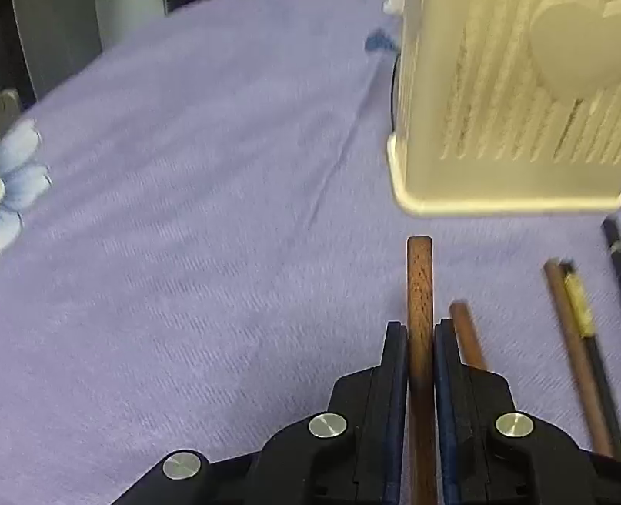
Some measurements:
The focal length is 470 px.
Question: Which is further into the scene, the spot at (586, 265) or the spot at (55, 30)? Answer in a sentence.
Answer: Comparing the spot at (586, 265) with the spot at (55, 30), the object at greater depth is the spot at (55, 30).

Question: If I'm looking through this camera, how far away is the spot at (615, 434)? Use inches. Answer in a sentence.
Answer: The spot at (615, 434) lies at roughly 5.6 inches from the camera.

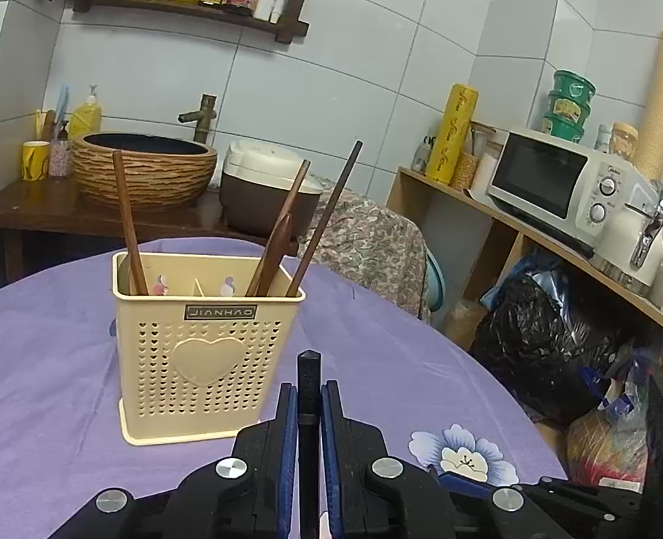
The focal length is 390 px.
Question: Which is further into the scene, the spot at (448, 105) or the spot at (121, 310)? Answer in a sentence.
Answer: Comparing the spot at (448, 105) with the spot at (121, 310), the object at greater depth is the spot at (448, 105).

Question: If I'm looking through this camera, how far away is the spot at (264, 200)? Use inches. Answer in a sentence.
Answer: The spot at (264, 200) lies at roughly 31.9 inches from the camera.

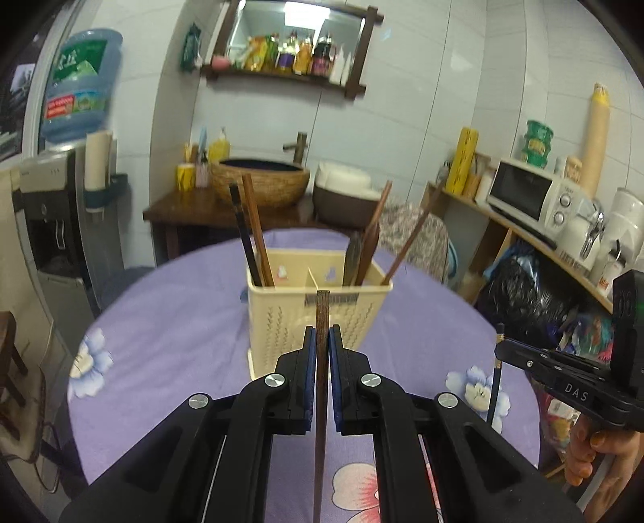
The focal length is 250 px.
Question: Which is further into the scene, the spot at (301, 182) or the spot at (334, 113)? Answer in a sentence.
Answer: Comparing the spot at (301, 182) with the spot at (334, 113), the object at greater depth is the spot at (334, 113).

Question: If I'm looking through this camera, how far away is the spot at (482, 351)? Use inches. Answer in a sentence.
Answer: The spot at (482, 351) lies at roughly 15.8 inches from the camera.

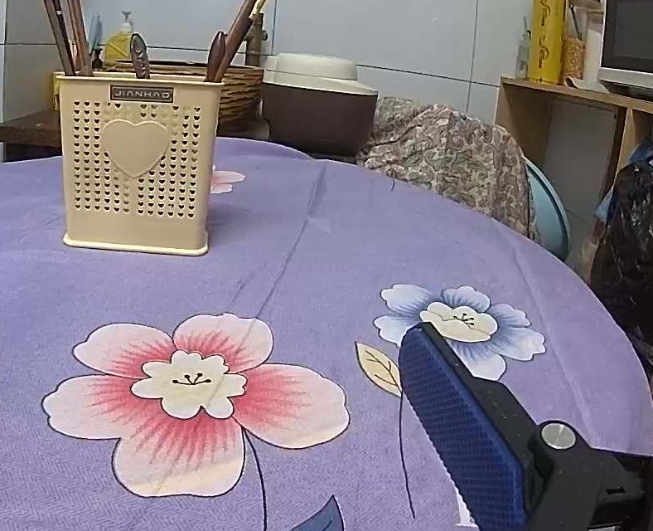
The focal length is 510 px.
Question: Which is further into the scene, the spot at (153, 306) or the spot at (311, 30)? Answer in a sentence.
Answer: Comparing the spot at (153, 306) with the spot at (311, 30), the object at greater depth is the spot at (311, 30).

Question: If I'm looking through this camera, how far away is the spot at (452, 28)? Use inches. Answer in a sentence.
Answer: The spot at (452, 28) lies at roughly 52.8 inches from the camera.

